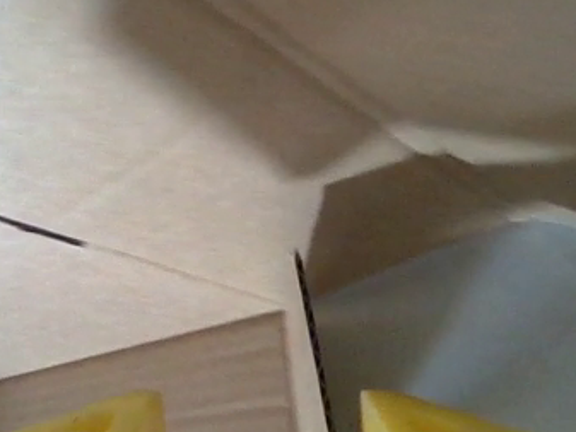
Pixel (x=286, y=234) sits twelve centimetres from the camera.
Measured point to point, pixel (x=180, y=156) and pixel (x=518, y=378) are seven centimetres apart.
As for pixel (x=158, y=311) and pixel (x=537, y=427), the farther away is pixel (x=158, y=311).
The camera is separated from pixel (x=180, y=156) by ten centimetres.
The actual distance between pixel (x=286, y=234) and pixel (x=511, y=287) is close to four centimetres.
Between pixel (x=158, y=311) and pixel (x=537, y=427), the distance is eight centimetres.
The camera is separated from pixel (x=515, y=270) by twelve centimetres.
